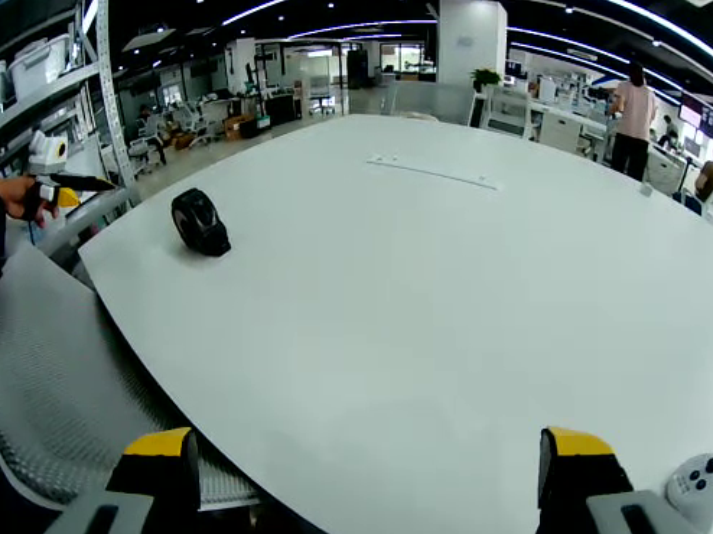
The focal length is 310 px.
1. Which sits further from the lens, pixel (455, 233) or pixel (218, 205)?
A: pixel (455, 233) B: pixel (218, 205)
B: pixel (218, 205)
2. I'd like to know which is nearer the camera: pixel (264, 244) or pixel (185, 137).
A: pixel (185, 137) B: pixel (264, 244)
B: pixel (264, 244)
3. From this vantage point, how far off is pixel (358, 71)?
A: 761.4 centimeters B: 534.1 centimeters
B: 534.1 centimeters
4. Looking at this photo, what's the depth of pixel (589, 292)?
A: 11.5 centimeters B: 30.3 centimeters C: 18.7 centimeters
B: 30.3 centimeters
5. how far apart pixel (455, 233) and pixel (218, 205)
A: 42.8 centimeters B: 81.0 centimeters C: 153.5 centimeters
A: 42.8 centimeters
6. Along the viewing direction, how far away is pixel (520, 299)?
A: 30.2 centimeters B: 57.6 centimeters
A: 30.2 centimeters
